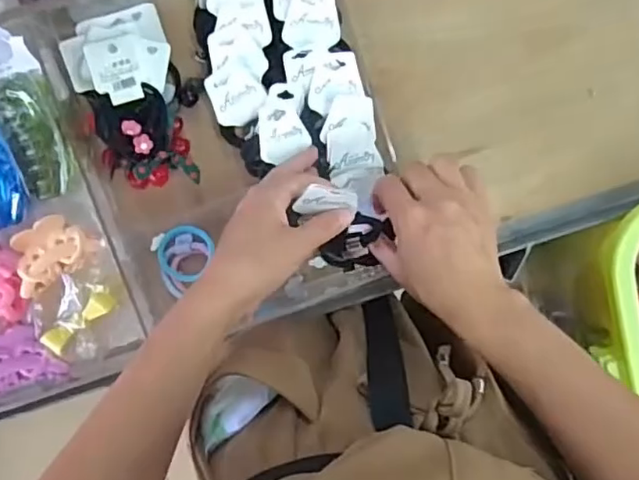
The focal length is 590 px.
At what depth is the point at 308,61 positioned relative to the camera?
469 millimetres

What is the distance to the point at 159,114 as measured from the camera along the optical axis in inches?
18.86

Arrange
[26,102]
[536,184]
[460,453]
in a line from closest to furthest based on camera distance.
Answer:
[460,453]
[26,102]
[536,184]

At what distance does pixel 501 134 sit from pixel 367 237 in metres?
0.18

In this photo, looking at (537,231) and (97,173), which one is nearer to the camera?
(97,173)

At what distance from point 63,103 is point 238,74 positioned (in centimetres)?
14.7

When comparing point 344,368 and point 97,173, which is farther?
point 97,173

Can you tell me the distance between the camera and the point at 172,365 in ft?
1.18

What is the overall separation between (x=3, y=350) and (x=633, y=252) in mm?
536

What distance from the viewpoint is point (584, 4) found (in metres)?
0.52

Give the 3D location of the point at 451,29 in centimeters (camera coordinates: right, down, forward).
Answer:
(11.3, -18.2, 51.8)

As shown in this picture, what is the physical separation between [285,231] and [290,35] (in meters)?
0.17

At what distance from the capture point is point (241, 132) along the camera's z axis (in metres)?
0.51

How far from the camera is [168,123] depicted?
0.48m

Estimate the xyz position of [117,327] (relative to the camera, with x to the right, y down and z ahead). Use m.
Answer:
(-0.172, 0.075, 0.489)

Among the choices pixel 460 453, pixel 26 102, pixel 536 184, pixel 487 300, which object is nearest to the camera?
pixel 460 453

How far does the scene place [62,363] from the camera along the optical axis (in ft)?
1.56

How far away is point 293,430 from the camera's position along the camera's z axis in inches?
14.87

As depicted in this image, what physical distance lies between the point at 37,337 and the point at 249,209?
0.22 metres

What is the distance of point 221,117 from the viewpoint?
485 mm

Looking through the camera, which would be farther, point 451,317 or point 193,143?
point 193,143

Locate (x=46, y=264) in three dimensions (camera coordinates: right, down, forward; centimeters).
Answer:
(-22.8, 2.1, 47.6)

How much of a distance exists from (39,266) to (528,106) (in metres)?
0.45
